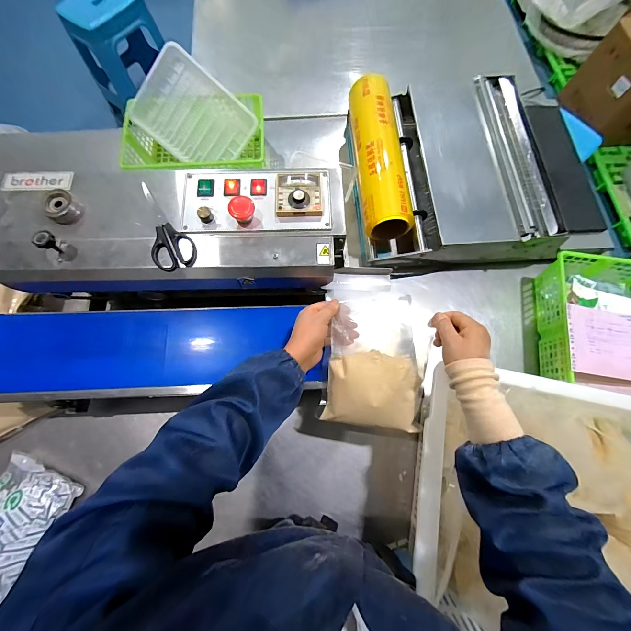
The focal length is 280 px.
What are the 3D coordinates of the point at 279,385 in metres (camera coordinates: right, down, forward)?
(-0.047, 0.091, 0.365)

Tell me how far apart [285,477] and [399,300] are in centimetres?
41.3

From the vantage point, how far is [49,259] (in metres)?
0.416

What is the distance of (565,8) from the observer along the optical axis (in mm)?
1631

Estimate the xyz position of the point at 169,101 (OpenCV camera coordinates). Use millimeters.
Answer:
(-359, -525, 694)

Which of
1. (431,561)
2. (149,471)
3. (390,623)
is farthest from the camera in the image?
(431,561)

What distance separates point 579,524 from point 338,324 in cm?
33.4

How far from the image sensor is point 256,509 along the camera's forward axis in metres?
0.546

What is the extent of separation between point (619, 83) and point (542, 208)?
140.3 cm

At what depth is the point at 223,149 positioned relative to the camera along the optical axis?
28.67 inches

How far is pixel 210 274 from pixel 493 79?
0.857m

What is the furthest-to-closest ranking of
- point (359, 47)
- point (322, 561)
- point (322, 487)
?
point (359, 47) → point (322, 487) → point (322, 561)

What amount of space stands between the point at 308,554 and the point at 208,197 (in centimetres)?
47.8

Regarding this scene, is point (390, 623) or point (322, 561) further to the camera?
point (322, 561)

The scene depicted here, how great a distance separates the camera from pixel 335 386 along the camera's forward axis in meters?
0.443

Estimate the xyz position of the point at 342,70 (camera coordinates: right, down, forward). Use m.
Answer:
(0.086, -0.793, 0.915)

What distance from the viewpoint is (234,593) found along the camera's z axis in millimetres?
208

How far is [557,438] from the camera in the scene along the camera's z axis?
432 millimetres

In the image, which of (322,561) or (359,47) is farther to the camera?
(359,47)

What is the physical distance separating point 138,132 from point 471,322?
86.5cm

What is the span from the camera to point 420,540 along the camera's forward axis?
388 mm

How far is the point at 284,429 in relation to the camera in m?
0.598
